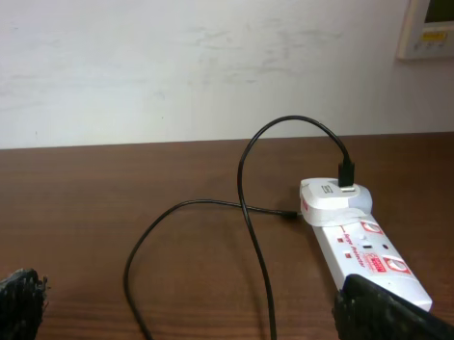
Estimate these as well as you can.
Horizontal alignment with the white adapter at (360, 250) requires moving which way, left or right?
Right, I think.
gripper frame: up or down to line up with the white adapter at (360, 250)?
Shift down.
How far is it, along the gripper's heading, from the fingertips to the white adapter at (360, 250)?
I'd say 6.8 in.
